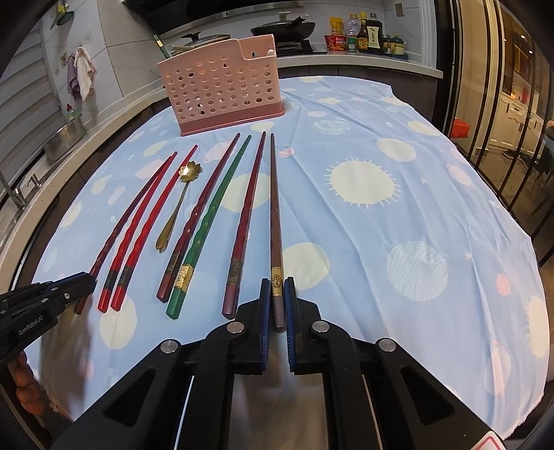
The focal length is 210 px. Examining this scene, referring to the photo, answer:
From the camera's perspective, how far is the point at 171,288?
0.455 ft

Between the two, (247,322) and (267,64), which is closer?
(247,322)

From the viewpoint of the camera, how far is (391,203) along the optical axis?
16.3 centimetres

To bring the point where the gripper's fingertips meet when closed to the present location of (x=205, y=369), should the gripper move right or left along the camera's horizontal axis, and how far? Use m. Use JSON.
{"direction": "left", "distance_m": 0.022}

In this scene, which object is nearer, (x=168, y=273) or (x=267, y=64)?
(x=168, y=273)

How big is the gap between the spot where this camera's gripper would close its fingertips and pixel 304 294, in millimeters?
15

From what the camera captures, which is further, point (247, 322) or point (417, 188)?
point (417, 188)

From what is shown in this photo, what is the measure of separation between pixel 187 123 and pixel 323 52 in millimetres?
765

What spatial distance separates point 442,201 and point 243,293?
0.621ft

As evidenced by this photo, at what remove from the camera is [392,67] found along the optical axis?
597 millimetres

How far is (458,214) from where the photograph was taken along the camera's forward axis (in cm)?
14.4

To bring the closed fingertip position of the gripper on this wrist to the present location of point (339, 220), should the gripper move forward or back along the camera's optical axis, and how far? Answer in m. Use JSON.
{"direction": "forward", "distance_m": 0.029}

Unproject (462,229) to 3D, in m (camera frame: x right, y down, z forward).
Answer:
(0.159, -0.003, 0.134)

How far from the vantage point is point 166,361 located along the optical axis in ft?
0.171

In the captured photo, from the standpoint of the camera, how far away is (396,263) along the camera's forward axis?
0.127 meters

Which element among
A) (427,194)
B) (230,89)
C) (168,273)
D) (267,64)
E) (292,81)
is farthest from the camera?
(292,81)

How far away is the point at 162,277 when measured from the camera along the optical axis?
14.5cm

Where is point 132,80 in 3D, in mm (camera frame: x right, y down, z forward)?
(-726, -756, 672)

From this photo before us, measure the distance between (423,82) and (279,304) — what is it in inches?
43.65

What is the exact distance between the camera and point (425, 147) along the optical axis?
0.217 meters

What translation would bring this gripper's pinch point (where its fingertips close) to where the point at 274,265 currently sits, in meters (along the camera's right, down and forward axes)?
(-0.004, -0.016, 0.008)

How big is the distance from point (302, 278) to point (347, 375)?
8.4cm

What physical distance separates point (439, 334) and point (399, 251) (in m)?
0.065

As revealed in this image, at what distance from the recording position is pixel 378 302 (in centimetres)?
11.4

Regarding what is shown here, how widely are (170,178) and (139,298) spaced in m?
0.155

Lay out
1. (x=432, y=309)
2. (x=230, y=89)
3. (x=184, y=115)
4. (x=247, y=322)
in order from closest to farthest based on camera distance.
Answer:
1. (x=247, y=322)
2. (x=432, y=309)
3. (x=230, y=89)
4. (x=184, y=115)

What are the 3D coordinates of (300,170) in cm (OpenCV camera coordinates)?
(2.1, -6.1, 20.4)
